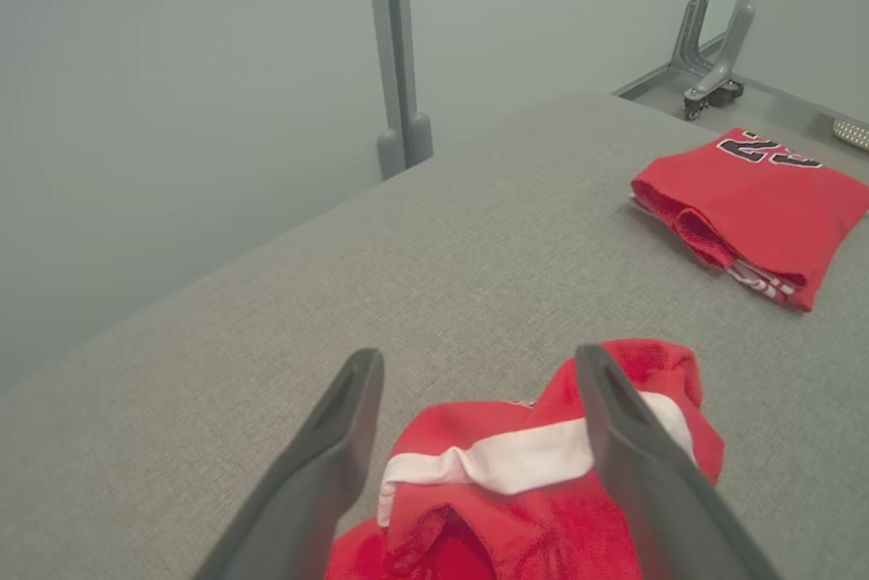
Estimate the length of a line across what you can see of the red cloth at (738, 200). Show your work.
True size ≈ 15.2 cm
Opposite edges: (656, 160), (835, 249)
Apparent size = √((835 - 656)² + (249 - 160)²) = 200 px
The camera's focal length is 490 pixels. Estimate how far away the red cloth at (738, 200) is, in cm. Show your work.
Distance from the camera = focal length × true size / apparent size = 490 × 15.2 / 200 = 37.2 cm
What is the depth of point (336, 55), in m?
0.646
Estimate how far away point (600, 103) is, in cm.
59.6
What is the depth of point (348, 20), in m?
0.628
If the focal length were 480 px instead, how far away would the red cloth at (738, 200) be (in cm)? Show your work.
Distance from the camera = focal length × true size / apparent size = 480 × 15.2 / 200 = 36.5 cm
